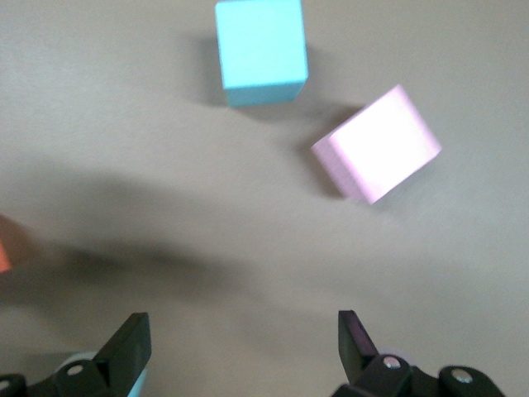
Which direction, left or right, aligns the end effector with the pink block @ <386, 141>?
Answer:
Hmm, right.
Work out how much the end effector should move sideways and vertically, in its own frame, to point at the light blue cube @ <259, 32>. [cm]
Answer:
It's 0.7cm right and 16.8cm up in the gripper's frame.
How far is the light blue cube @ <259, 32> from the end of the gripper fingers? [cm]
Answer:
Around 18.6cm to the light blue cube @ <259, 32>.
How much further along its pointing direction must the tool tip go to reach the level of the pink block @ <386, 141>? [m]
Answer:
Approximately 0.079m.
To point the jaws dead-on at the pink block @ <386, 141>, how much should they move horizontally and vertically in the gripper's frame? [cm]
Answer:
The alignment correction needed for the pink block @ <386, 141> in the end effector's frame is 9.9cm right and 9.4cm up.
